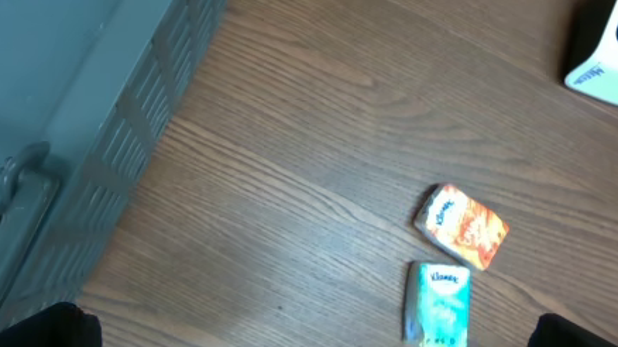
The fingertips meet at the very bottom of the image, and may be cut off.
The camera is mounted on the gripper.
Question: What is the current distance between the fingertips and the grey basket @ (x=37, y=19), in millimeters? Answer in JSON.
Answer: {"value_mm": 414}

